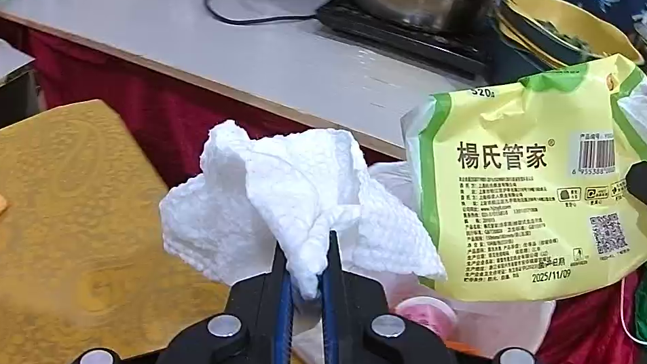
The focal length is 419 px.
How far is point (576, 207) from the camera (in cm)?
17.1
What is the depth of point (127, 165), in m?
0.427
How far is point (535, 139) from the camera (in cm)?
17.7
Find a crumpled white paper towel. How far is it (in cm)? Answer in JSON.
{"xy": [298, 210], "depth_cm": 12.5}
